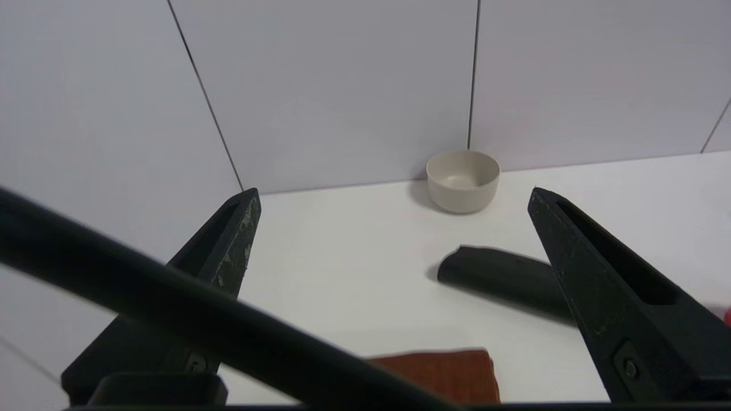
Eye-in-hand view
Input: Where in the image do you see any towel, and how far from the camera (in inches)?
Output: (452, 373), 13.4 inches
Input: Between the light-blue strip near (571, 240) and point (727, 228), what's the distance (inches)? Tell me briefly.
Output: I can't see the light-blue strip here.
